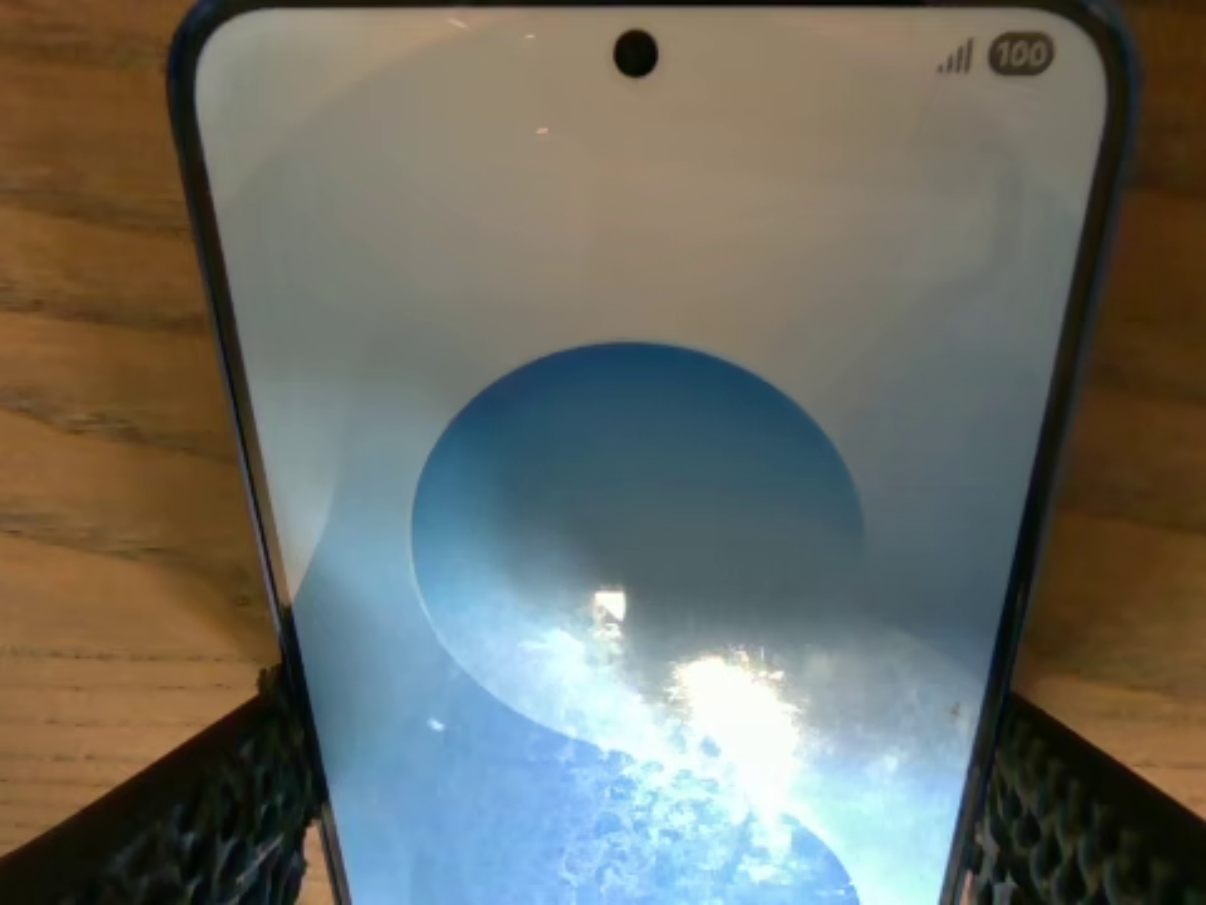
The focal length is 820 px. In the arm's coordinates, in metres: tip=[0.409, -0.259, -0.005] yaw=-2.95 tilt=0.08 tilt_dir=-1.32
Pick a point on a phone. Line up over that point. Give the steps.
Phone: at (651, 260)
Going straight down, the gripper lands at: (635, 742)
Gap right in the picture ≈ 0.002 m
Gap up in the picture ≈ 0.056 m
Picture right, in the arm's axes = (cos(yaw), sin(yaw)) = (cos(-2.95), sin(-2.95)) = (-0.982, -0.190)
Picture up, in the arm's axes = (-sin(yaw), cos(yaw)) = (0.190, -0.982)
Move = gap right × picture right + gap up × picture up = 0.002 × (-0.982, -0.190) + 0.056 × (0.190, -0.982) = (0.009, -0.055) m
New position = tip + move = (0.409, -0.259) + (0.009, -0.055) = (0.418, -0.314) m
Distance to move = √(0.009² + (-0.055)²) = 0.056 m
Lined up before the move (within 0.02 m)? 0.056 ≥ 0.02, so no
